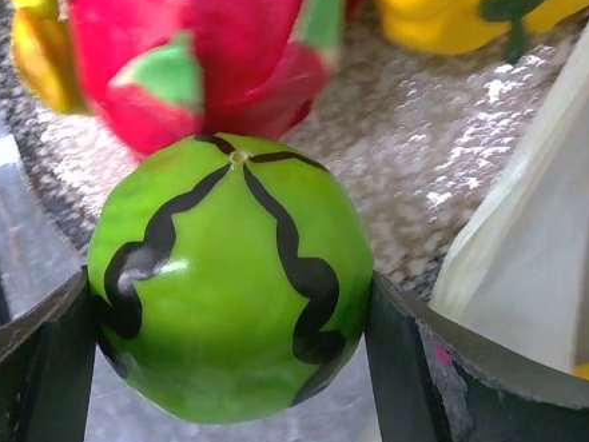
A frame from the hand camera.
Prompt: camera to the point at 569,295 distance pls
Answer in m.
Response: I'd estimate 0.215 m.

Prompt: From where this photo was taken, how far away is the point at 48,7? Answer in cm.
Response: About 20.1 cm.

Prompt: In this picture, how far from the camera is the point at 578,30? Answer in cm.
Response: That's 18.8 cm.

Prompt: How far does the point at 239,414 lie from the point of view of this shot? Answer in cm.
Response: The point at 239,414 sits about 13.4 cm away.

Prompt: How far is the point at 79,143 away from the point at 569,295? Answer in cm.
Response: It comes to 23.2 cm.

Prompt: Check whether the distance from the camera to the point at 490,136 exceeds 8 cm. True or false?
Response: true

